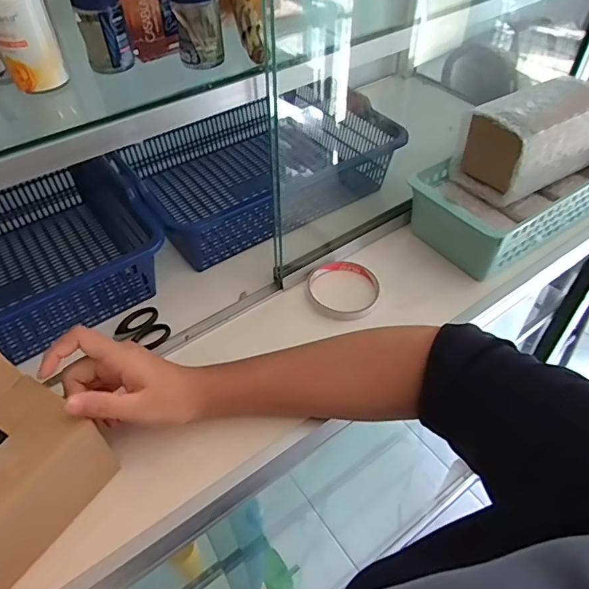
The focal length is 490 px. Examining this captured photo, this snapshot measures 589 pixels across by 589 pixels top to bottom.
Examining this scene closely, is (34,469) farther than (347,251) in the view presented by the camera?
No

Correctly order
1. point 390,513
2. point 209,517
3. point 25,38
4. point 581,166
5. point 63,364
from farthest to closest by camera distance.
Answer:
point 390,513
point 581,166
point 209,517
point 63,364
point 25,38

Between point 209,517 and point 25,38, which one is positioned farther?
point 209,517

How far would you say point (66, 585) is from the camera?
38.2 cm

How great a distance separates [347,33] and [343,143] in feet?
5.16

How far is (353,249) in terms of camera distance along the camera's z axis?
61.1 cm

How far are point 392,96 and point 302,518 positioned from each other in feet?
3.63

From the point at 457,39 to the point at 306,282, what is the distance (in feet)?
4.57

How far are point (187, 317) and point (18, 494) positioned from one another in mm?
232

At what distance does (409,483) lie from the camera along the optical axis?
1.29m

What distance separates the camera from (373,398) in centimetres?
42.7

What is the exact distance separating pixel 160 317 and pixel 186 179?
0.843 ft

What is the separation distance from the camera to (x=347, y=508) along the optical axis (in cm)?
134.8

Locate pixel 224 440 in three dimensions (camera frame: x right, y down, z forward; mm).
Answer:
(-66, 136, 463)

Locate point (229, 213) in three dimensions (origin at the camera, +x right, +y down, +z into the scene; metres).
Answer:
(-0.087, -0.109, 0.650)

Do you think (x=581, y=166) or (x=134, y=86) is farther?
(x=581, y=166)

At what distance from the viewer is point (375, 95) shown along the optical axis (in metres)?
0.98

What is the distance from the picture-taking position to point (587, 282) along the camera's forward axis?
918mm

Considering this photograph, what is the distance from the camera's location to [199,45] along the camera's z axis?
0.38 m

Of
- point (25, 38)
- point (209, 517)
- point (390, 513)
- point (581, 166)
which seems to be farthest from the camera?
point (390, 513)

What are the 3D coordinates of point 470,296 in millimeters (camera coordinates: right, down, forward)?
(205, 1, 573)

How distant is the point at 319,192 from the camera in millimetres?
691

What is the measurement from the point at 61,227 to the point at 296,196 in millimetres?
320
